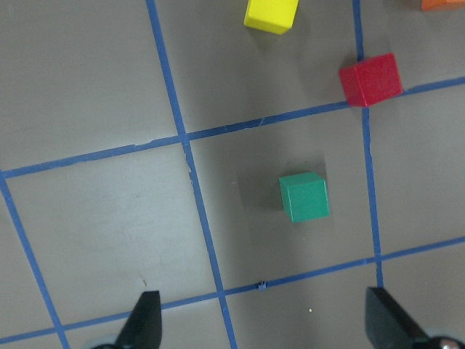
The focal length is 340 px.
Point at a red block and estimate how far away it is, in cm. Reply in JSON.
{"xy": [370, 81], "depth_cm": 42.7}
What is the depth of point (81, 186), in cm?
47.3
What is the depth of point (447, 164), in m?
0.509
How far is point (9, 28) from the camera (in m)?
0.428
